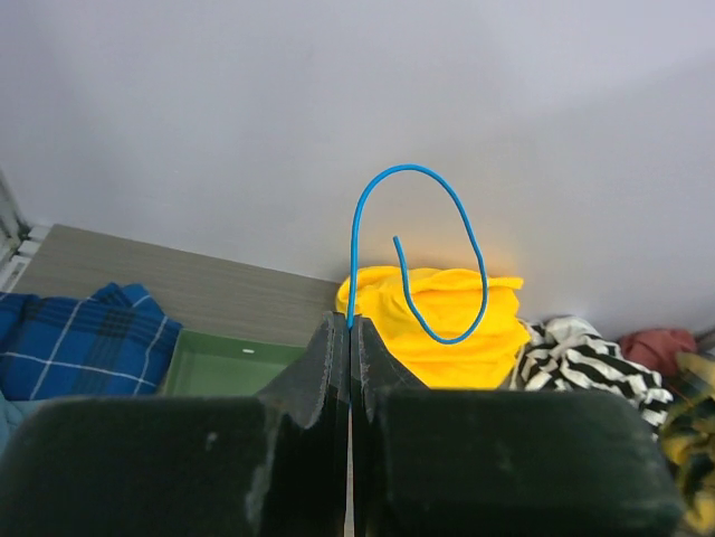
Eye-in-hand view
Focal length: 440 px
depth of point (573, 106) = 47 cm
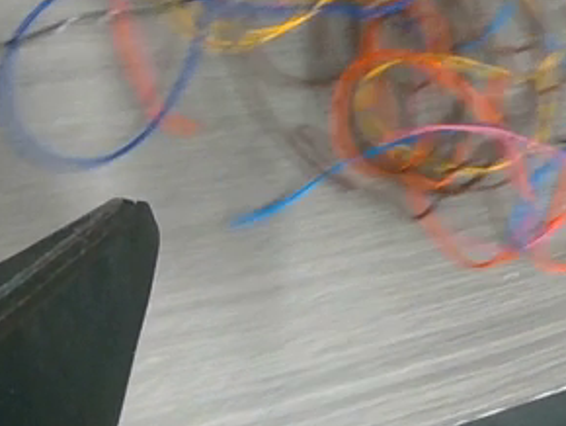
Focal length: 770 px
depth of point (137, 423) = 29 cm
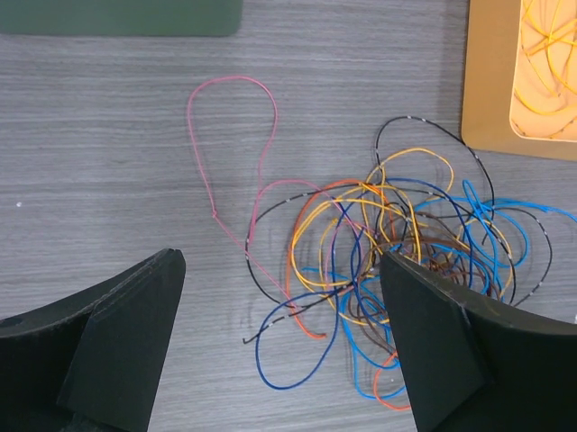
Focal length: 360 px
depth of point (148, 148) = 27 cm
